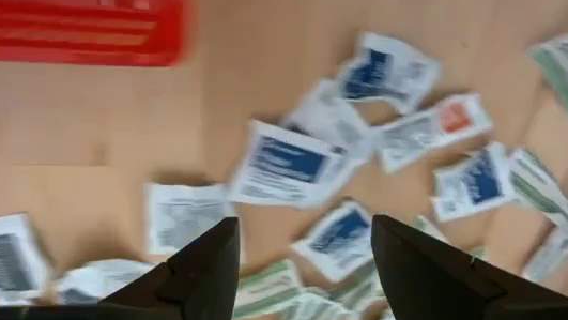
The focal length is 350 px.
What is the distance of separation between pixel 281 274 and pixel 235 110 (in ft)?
0.35

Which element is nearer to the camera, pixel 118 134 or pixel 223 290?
pixel 223 290

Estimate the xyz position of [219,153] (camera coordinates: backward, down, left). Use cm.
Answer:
(-18.0, -0.3, 3.4)

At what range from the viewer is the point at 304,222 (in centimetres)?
20.7

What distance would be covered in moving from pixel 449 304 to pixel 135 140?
15.1cm

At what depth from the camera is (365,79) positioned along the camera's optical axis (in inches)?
7.01

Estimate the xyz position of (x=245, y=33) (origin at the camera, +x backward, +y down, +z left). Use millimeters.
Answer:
(-159, -58, 18)

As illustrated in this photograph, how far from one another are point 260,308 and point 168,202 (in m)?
0.10

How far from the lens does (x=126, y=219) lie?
0.18 meters

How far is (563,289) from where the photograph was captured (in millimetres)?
282

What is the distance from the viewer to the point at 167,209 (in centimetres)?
18.1

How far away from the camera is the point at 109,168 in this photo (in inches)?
6.76

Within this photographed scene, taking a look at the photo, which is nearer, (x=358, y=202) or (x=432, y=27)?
(x=432, y=27)

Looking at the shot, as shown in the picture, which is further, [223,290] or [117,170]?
[117,170]

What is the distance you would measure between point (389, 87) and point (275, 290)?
0.14 meters

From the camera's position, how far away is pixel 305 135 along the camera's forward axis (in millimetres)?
183

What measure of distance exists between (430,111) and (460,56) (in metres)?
0.03

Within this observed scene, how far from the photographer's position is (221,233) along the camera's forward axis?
9.1 cm

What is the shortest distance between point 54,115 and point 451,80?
0.20 m

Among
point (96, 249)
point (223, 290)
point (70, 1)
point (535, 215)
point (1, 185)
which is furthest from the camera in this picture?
point (535, 215)

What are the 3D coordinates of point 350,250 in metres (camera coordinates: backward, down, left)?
(-0.220, 0.058, -0.042)

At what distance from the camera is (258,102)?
0.17m

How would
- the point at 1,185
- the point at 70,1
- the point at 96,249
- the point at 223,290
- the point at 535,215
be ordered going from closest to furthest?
the point at 223,290 < the point at 70,1 < the point at 1,185 < the point at 96,249 < the point at 535,215
